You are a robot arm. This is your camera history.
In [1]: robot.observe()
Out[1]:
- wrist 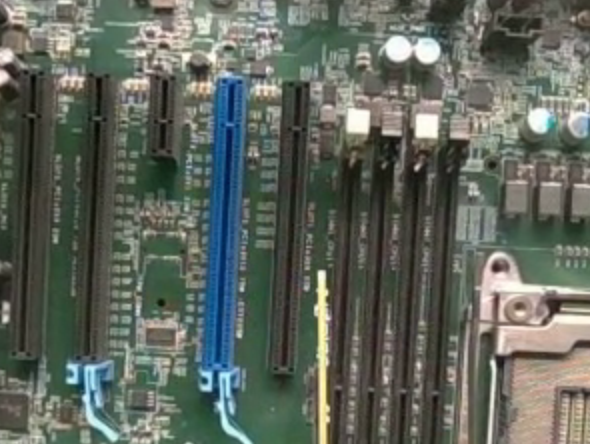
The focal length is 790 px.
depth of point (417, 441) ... 24 cm
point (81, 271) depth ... 25 cm
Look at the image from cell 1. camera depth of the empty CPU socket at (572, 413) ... 25 cm
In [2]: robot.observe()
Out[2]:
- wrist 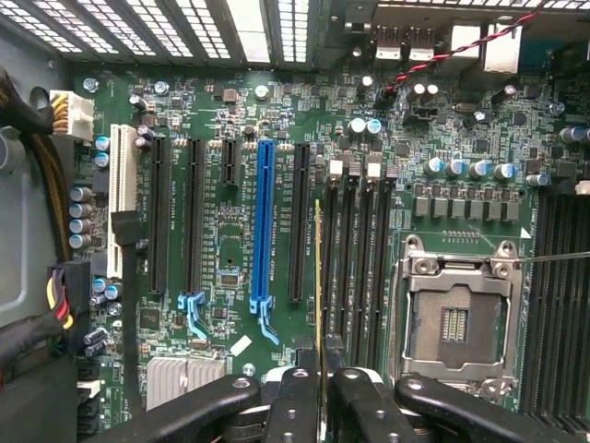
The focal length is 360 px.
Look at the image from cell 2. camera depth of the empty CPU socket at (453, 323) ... 21 cm
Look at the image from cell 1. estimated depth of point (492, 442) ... 24 cm
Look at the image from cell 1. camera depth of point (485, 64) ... 26 cm
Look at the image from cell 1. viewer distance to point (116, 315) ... 25 cm
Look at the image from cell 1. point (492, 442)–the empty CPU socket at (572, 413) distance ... 3 cm
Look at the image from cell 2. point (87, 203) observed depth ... 21 cm
